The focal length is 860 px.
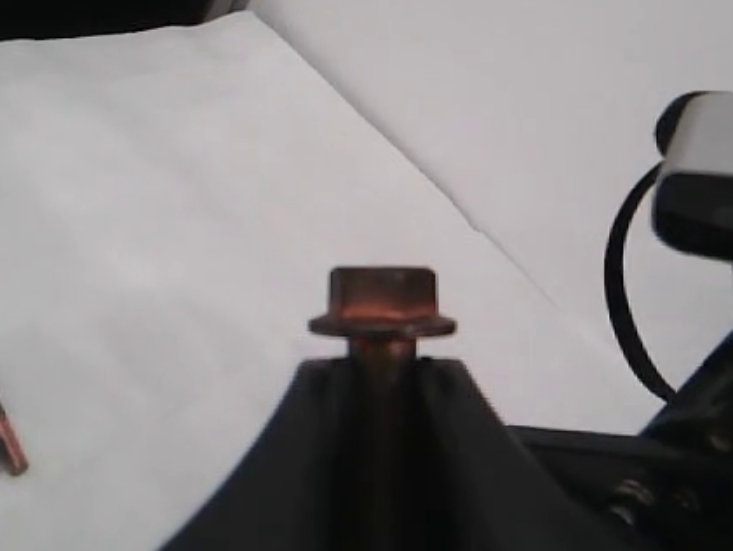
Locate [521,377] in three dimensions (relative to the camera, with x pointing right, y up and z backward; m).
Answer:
(0.124, -0.081, -0.699)

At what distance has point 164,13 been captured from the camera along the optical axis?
2.594 feet

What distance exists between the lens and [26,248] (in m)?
0.518

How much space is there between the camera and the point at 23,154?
56.7cm

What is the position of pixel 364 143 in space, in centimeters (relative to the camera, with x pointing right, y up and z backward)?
(-0.2, 12.6, -81.7)

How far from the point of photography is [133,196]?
0.597 m

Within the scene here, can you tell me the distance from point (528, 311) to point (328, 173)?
21.7 cm

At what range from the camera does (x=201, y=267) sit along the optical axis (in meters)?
0.586

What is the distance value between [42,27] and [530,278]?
0.479m

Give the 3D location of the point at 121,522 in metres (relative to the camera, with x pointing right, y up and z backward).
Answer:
(-0.120, -0.120, -0.439)

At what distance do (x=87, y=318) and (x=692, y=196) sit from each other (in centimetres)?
43.3

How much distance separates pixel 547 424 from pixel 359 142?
0.313 meters

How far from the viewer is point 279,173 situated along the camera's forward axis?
2.327ft

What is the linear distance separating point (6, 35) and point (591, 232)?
0.515 m

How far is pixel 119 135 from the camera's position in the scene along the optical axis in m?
0.632

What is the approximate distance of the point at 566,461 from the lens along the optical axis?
0.563ft

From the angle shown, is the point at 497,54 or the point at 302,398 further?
the point at 497,54

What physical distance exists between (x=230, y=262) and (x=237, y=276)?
12 millimetres

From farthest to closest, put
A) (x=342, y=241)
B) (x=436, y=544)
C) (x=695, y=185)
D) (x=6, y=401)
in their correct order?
(x=342, y=241)
(x=6, y=401)
(x=695, y=185)
(x=436, y=544)

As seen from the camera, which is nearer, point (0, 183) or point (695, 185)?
point (695, 185)

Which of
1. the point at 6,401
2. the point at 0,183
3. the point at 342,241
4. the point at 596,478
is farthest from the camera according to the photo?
the point at 342,241

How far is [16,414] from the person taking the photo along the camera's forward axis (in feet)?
1.462

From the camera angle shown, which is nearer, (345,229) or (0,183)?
(0,183)
